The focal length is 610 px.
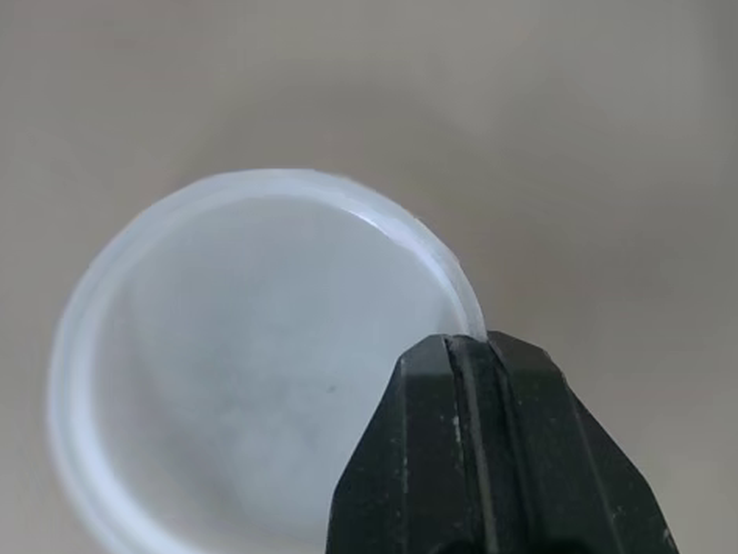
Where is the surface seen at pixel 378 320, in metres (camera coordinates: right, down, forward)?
(0.002, 0.007, 0.101)

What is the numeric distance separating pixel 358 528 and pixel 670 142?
0.08m

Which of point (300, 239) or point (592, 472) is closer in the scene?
point (592, 472)

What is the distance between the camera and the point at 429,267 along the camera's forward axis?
99 mm

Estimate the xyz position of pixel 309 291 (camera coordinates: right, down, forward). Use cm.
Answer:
(-1.0, 0.2, 10.2)

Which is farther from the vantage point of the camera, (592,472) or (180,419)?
(180,419)

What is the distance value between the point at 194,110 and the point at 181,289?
1.17 inches

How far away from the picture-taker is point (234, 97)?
10.5 centimetres

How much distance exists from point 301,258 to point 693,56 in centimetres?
7.5

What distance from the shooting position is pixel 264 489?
0.10 meters

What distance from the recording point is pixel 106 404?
0.329 ft

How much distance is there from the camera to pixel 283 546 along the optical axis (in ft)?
0.33

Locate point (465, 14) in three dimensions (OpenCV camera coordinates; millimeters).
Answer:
(17, -45, 104)

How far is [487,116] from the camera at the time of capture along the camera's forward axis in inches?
4.07

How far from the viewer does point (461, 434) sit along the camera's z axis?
0.212 feet

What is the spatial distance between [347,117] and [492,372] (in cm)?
5.1

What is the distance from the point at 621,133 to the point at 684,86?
1.4 cm

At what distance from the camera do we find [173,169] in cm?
10.4

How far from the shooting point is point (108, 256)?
0.337ft

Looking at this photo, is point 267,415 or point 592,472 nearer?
point 592,472
